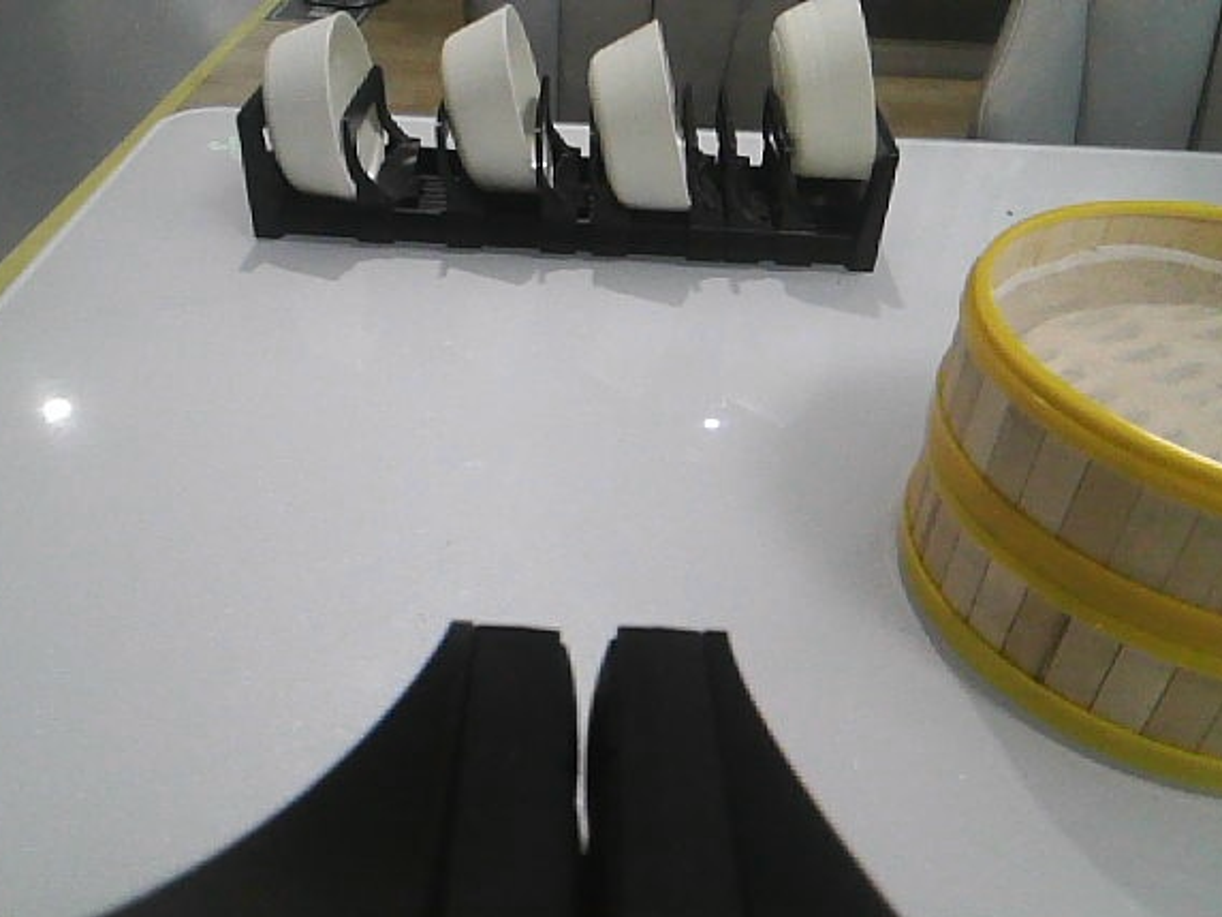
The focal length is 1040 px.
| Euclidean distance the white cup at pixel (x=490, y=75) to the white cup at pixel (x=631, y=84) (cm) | 8.5 |
